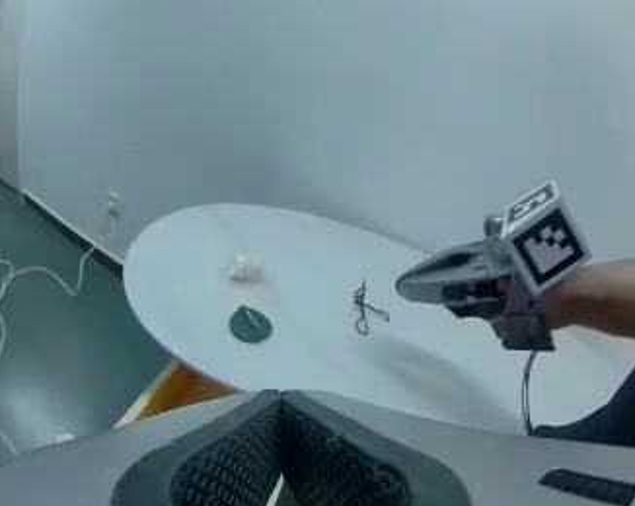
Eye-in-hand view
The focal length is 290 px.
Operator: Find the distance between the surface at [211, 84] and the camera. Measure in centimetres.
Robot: 84.5 cm
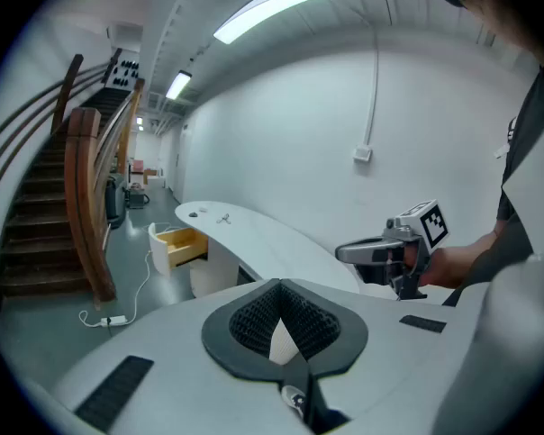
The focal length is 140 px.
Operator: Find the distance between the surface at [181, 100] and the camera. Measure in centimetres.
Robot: 212.1 cm
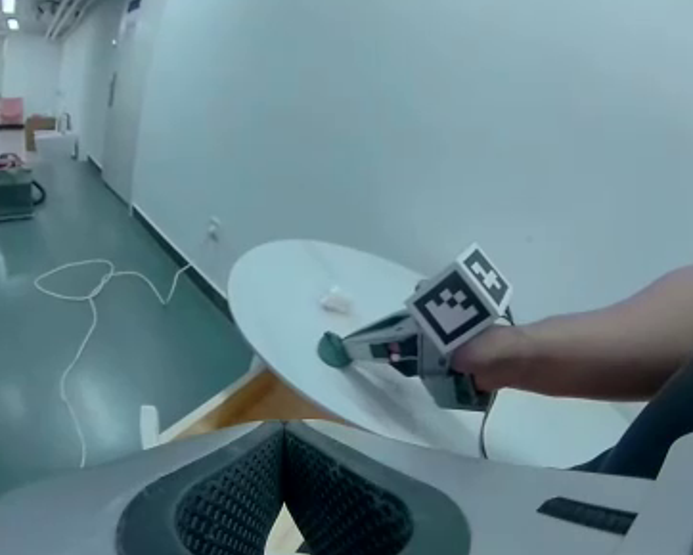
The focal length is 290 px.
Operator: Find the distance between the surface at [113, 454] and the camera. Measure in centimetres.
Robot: 63.2 cm
